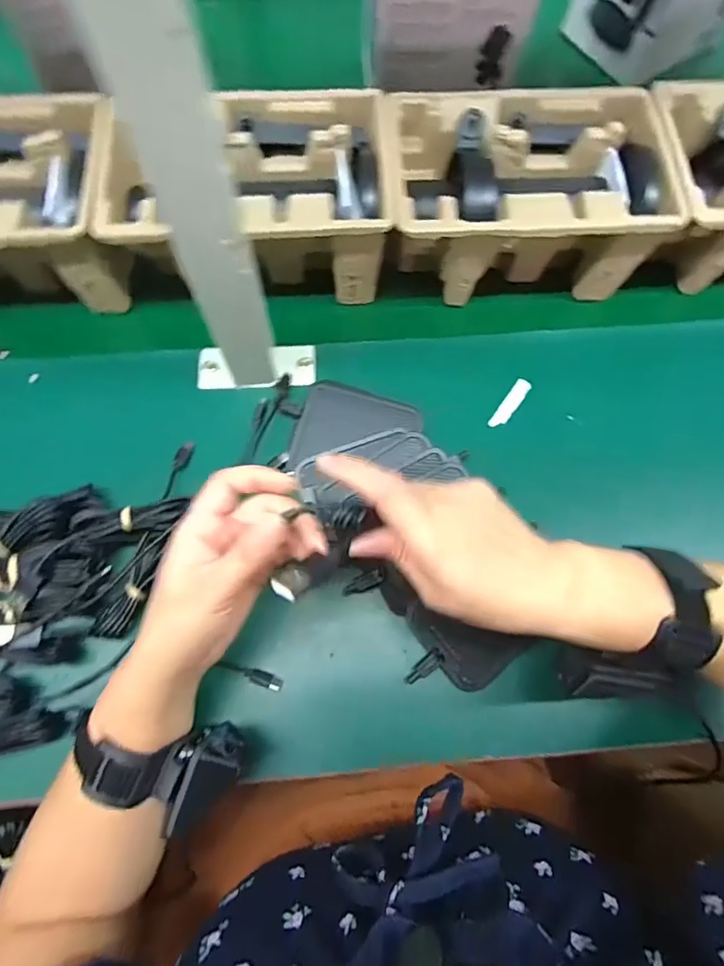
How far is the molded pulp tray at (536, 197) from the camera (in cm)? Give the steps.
Endpoints: (394, 197), (684, 197)
Actual size ~ 25.7 cm
Size in the image = 684 - 394 = 290 px
Focal length ~ 520 px
Depth = focal length * actual size / size in the image = 520 * 25.7 / 290 = 46.1 cm
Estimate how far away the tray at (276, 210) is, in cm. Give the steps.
Endpoints: (93, 208), (395, 208)
Actual size ~ 26.5 cm
Size in the image = 395 - 93 = 302 px
Depth = focal length * actual size / size in the image = 520 * 26.5 / 302 = 45.6 cm
